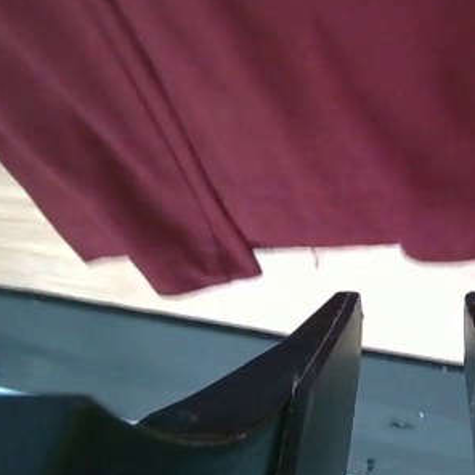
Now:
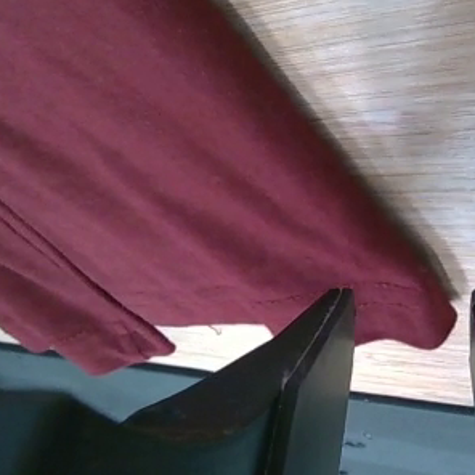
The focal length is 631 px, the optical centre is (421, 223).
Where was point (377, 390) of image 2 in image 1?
[455, 356]
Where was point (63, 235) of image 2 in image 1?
[216, 143]
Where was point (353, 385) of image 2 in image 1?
[430, 349]
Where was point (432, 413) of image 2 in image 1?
out of view
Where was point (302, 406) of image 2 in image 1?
on the gripper
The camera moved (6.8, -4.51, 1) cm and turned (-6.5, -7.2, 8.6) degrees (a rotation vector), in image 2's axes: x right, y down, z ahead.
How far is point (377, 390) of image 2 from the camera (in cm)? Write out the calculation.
Match in image 1: (455, 356)
Lens distortion: small
Corrected for the turn = (455, 356) rotated by (6.5, 7.2, -8.6) degrees = (548, 272)
Shift in x = 548 - 377 = 171 px
Pixels from centre = 548 - 421 = 127 px
Depth = (focal length * move right - pixels from centre * move ahead) / shift = (631 * 6.8 - 127 * 1) / 171 = (4290.8 - 127) / 171 = 4163.8 / 171 = 24.3 cm
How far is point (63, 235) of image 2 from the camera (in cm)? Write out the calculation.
Match in image 1: (216, 143)
Lens distortion: small
Corrected for the turn = (216, 143) rotated by (6.5, 7.2, -8.6) degrees = (283, 99)
Shift in x = 283 - 63 = 220 px
Pixels from centre = 283 - 421 = -138 px
Depth = (focal length * move right - pixels from centre * move ahead) / shift = (631 * 6.8 - (-138) * 1) / 220 = (4290.8 - (-138)) / 220 = 4428.8 / 220 = 20.1 cm
